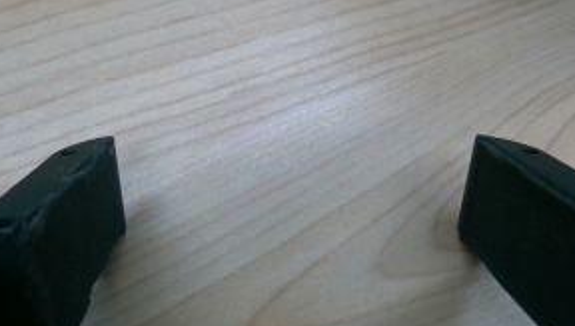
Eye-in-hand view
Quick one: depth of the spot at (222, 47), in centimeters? 12.4 centimeters
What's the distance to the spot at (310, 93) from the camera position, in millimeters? 119 millimeters
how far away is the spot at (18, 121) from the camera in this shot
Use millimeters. 110 millimeters
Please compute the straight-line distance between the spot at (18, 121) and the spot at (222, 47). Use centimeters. 5.8 centimeters
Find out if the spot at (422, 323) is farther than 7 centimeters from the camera Yes
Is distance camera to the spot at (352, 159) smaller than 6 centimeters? No
